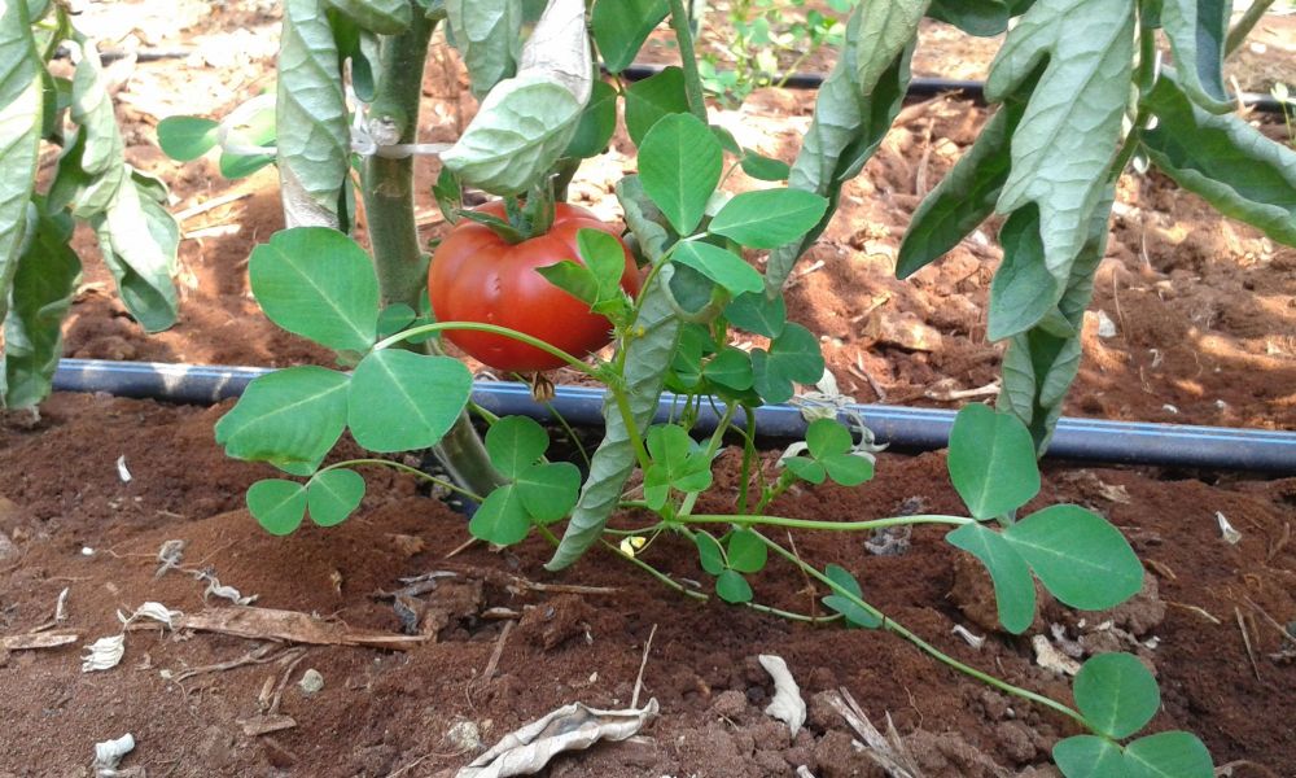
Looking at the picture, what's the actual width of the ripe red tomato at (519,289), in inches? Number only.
2.9
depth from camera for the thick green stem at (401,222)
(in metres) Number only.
0.549
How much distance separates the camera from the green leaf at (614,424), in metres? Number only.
0.482
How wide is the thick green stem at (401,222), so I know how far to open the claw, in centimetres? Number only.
1.6
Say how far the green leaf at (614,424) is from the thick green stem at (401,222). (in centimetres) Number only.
13.1
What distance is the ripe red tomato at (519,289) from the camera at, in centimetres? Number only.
49.9
